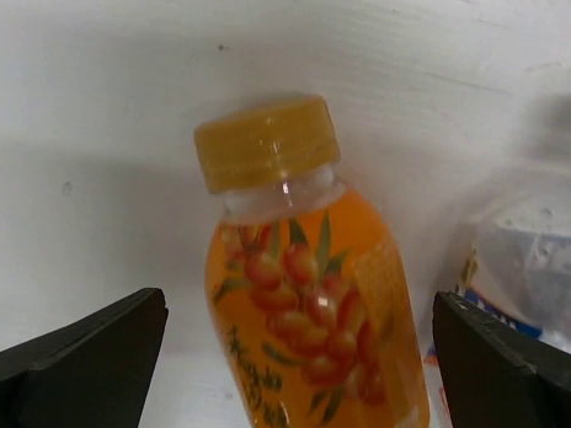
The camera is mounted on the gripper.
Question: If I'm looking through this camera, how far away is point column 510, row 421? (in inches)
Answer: 3.4 inches.

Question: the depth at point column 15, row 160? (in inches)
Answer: 6.7 inches.

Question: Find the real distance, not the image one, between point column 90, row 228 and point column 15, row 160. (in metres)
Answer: 0.033 metres.

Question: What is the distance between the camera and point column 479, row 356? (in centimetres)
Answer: 10.3 centimetres.

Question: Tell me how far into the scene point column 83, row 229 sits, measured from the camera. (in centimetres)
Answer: 18.3 centimetres.

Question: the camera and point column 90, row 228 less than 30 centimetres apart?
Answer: Yep.

